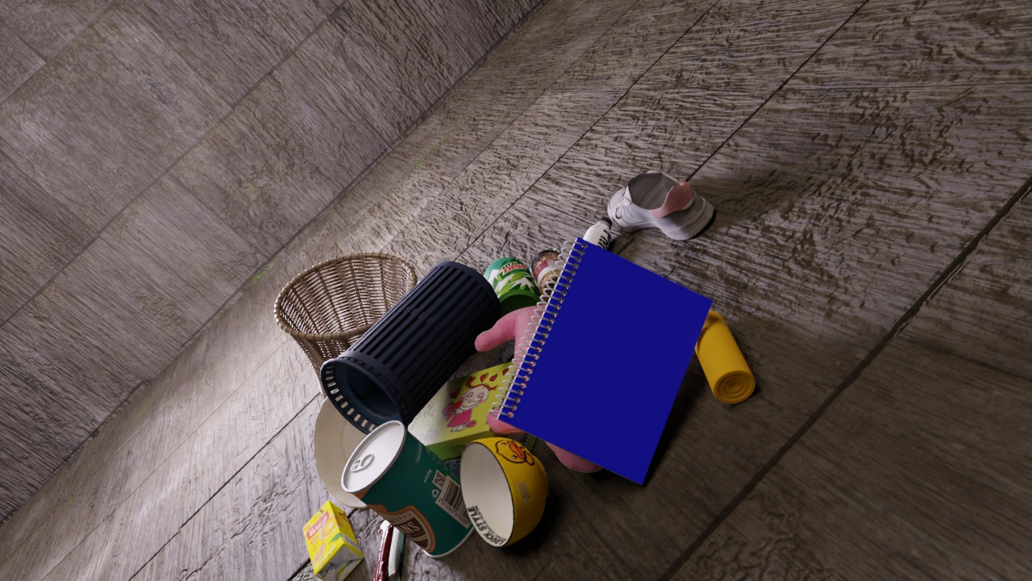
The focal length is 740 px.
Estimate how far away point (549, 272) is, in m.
1.125
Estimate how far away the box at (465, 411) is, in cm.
99.7
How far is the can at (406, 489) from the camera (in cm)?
89.7
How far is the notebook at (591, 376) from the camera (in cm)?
77.3
